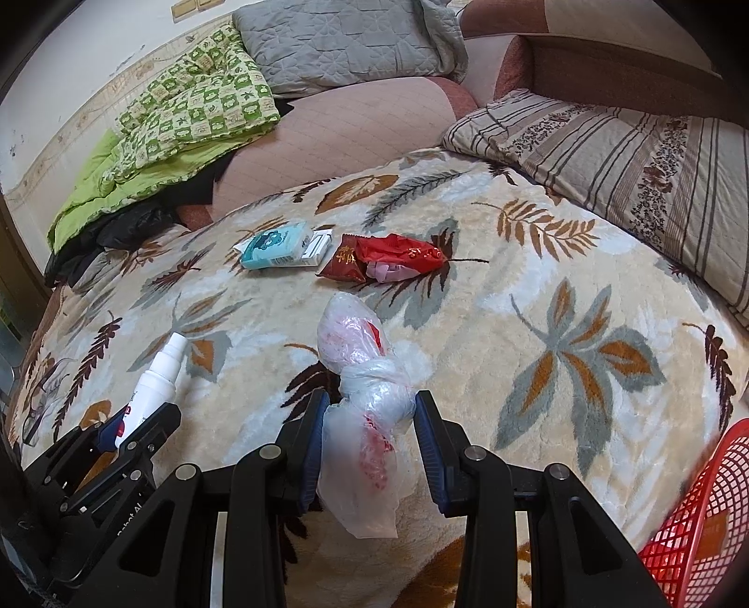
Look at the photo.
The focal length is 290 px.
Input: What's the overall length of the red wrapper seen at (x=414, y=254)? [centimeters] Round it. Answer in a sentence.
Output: The longest measurement of the red wrapper seen at (x=414, y=254) is around 9 cm.
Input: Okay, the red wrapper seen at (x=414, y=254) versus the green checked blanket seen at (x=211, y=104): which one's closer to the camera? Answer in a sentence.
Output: Depth-wise, of the red wrapper seen at (x=414, y=254) and the green checked blanket seen at (x=211, y=104), the nearer is the red wrapper.
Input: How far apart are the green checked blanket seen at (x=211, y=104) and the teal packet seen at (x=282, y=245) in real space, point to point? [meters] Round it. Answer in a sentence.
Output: Going straight from the green checked blanket seen at (x=211, y=104) to the teal packet seen at (x=282, y=245) covers 0.48 m.
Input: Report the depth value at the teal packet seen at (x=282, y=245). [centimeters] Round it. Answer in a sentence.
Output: From the lens, the teal packet seen at (x=282, y=245) is about 28 cm away.
